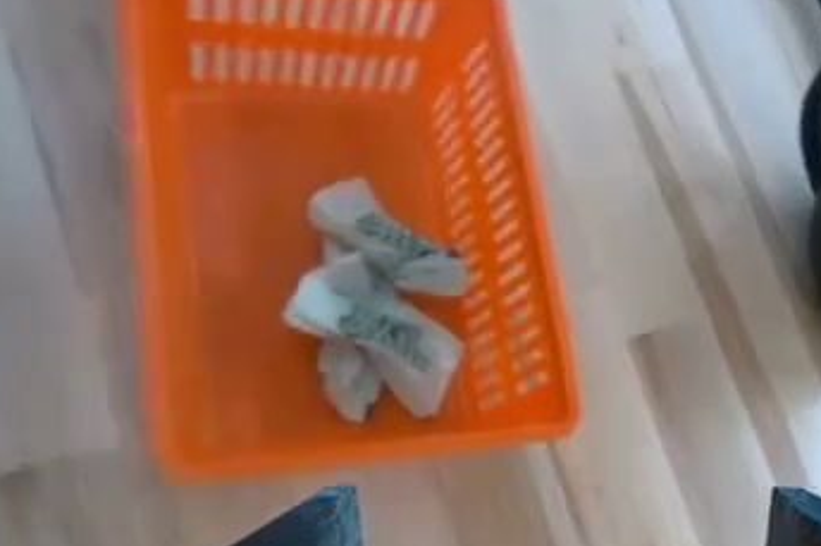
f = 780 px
in my own camera frame should I move up or down so I'm pointing straight at the orange basket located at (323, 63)
Tell me briefly.
=> The answer is up.
On which side, left or right, of the fingers is the orange basket? Tell me briefly.
=> The orange basket? left.
Please estimate how far the orange basket lies ahead of the gripper tips along its pointing axis. (Unit: inches) Round it. Tell me briefly.
=> 7 inches or so.
